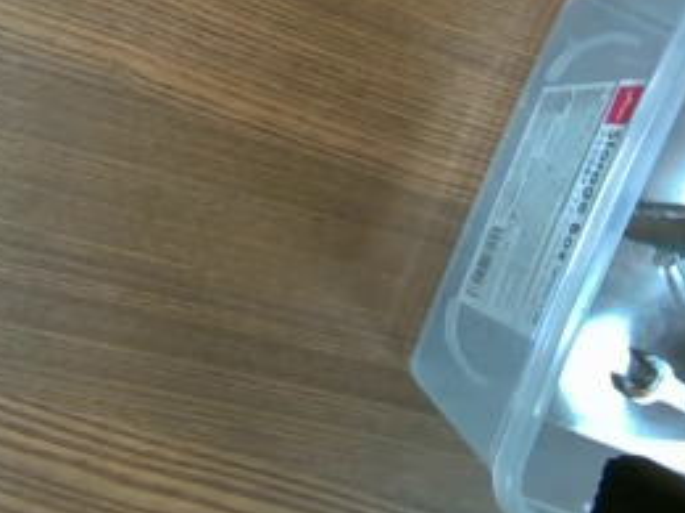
The range from the camera to the point at <235, 259> is 0.315 m.
Relative to the camera, the point at <75, 322> sits at a depth of 0.301 m.
The distance between the lens and the point at <657, 180> is 0.360 m.
The point at <183, 503> sits 0.328 m from the camera.
The camera depth at the point at <414, 122> is 0.325 m.
From the camera's viewpoint, the farther of the point at <133, 501> and the point at <22, 69> is the point at <133, 501>.
Taking depth into account, the point at <657, 180> and the point at <22, 69> are 0.248 m apart.
The straight-line distance between the point at <235, 259> and the point at <183, 503> is 0.097 m.
